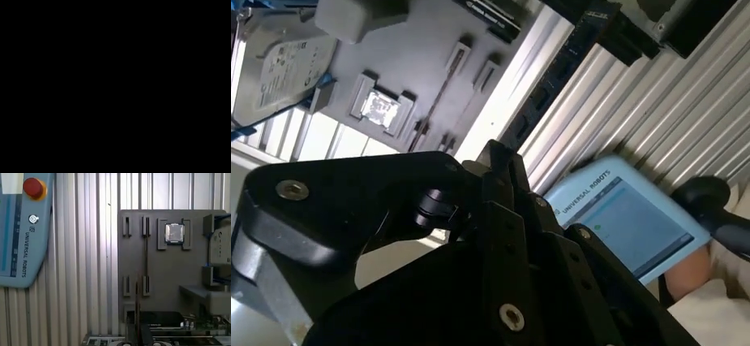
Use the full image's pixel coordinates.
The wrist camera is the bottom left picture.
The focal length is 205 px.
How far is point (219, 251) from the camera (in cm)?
34.8
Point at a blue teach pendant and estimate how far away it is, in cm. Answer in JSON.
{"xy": [2, 215], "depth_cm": 35.1}
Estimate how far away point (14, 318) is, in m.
0.397
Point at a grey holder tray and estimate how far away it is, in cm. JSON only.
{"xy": [163, 278], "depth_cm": 39.1}
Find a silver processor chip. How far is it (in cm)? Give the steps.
Pixel: (174, 232)
Endpoints: (174, 223), (174, 243)
Size in the image = 243 - 223 = 20 px
True size ≈ 3.6 cm
Distance = focal length · true size / size in the image = 205 · 3.6 / 20 = 36.9 cm
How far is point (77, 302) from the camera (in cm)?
39.7
